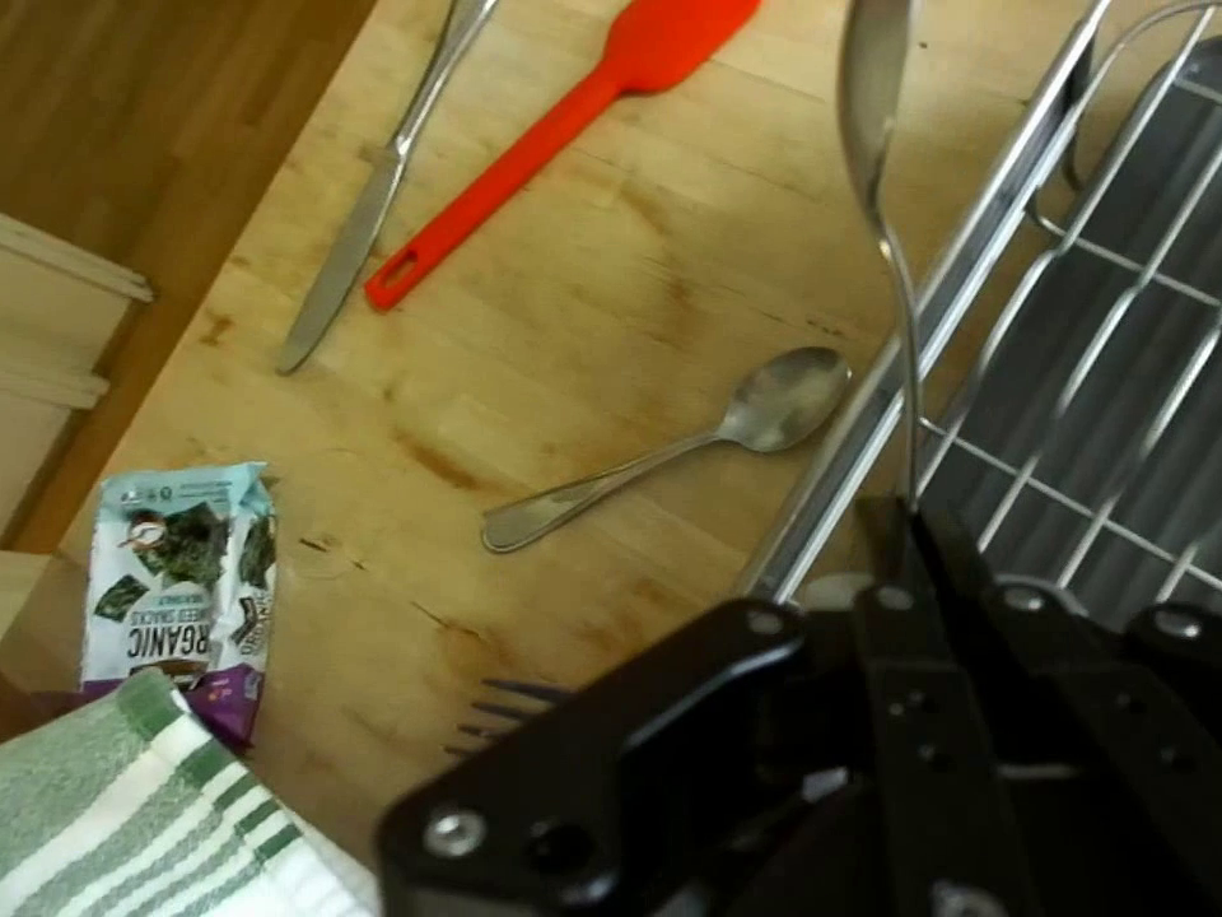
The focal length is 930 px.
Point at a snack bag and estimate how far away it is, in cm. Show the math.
Position in the image: (181, 572)
Opposite edges: (87, 587), (273, 607)
Apparent size = sqrt((273 - 87)^2 + (607 - 587)^2) = 187 px
Physical size ≈ 9.0 cm
Distance = focal length * physical size / apparent size = 930 * 9.0 / 187 = 44.8 cm
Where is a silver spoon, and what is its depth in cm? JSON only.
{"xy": [880, 107], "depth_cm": 15.8}
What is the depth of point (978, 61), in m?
0.43
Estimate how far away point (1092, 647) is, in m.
0.12
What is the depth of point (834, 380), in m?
0.40
